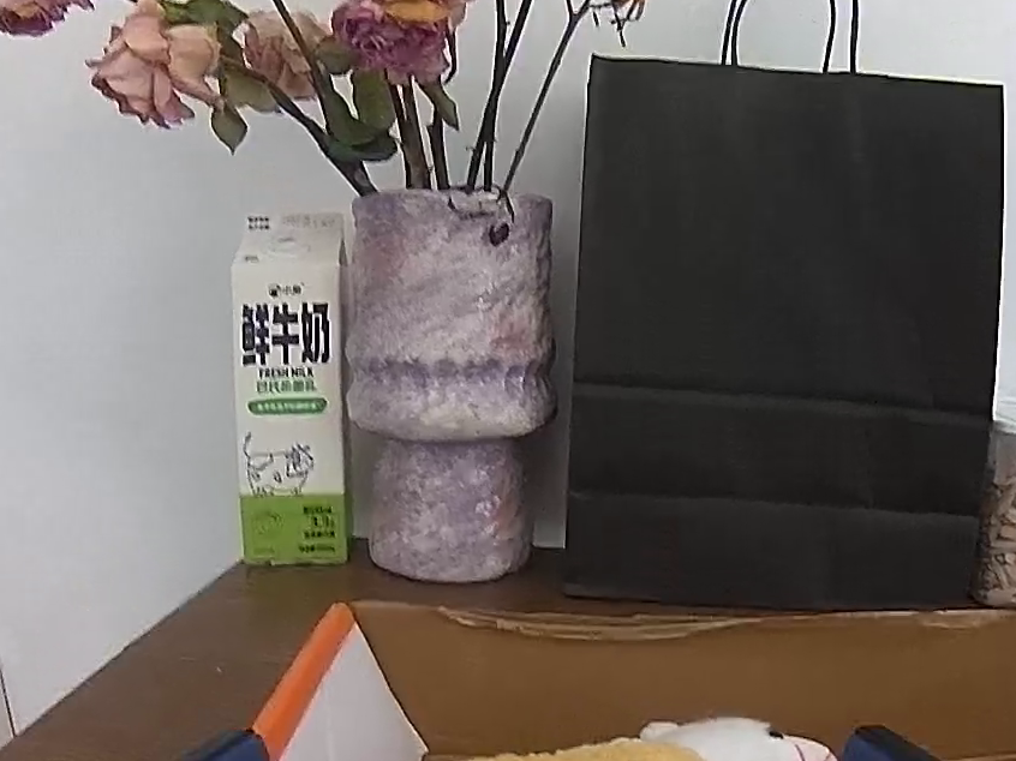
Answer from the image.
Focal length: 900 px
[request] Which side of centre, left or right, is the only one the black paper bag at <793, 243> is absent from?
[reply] left
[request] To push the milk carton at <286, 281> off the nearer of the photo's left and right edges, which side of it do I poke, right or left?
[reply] right
